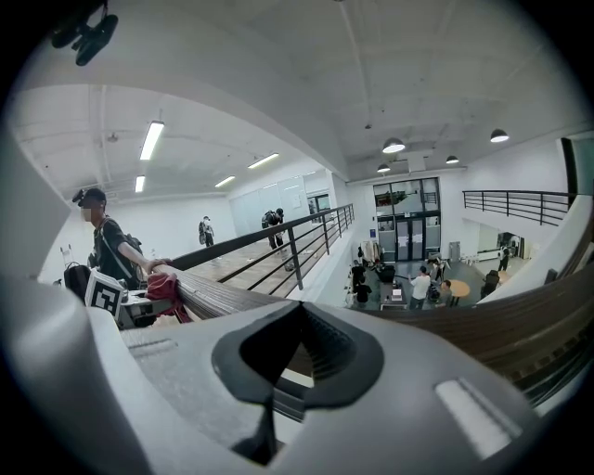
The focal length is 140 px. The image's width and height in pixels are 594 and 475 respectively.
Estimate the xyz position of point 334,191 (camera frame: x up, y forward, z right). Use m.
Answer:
(1.373, 4.317, 1.047)

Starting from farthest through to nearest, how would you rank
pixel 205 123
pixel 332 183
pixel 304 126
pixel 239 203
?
pixel 239 203 > pixel 332 183 > pixel 205 123 > pixel 304 126

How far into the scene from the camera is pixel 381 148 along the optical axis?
4979 mm

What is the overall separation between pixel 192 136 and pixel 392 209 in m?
8.535

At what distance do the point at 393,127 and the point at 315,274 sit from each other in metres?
5.198

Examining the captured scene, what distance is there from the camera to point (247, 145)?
3972 millimetres

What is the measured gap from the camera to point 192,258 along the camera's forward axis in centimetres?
65.2

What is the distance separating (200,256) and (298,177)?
4688 millimetres

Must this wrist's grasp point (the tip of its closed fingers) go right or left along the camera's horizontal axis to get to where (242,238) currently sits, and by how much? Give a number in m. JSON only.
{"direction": "left", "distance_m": 0.430}

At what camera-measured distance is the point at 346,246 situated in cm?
322.6

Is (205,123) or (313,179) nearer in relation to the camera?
(205,123)

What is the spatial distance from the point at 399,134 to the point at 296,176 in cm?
415.7

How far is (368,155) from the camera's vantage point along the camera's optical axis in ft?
18.529

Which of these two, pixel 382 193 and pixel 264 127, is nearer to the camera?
pixel 264 127

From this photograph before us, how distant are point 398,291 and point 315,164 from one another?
196.77 inches

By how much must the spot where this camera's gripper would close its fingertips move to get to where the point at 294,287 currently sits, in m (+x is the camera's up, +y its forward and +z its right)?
(-0.580, 1.504, -0.080)

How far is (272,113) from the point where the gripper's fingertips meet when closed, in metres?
1.769

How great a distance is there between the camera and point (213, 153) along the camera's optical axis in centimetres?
385.3

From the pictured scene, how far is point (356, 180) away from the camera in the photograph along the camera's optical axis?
6442 millimetres

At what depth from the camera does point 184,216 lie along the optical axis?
4.823m

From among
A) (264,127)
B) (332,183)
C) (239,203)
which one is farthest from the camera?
(239,203)

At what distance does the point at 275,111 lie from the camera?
4.114 ft

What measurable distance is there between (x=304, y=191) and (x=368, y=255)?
15.935 feet

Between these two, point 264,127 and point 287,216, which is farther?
point 287,216

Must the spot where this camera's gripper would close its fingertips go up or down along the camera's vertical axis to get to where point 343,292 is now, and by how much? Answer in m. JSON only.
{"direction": "down", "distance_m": 1.520}

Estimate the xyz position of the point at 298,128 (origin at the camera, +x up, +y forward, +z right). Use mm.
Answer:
(1529, 1739, -52)

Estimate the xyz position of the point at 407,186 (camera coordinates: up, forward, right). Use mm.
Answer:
(2445, 5886, 5353)
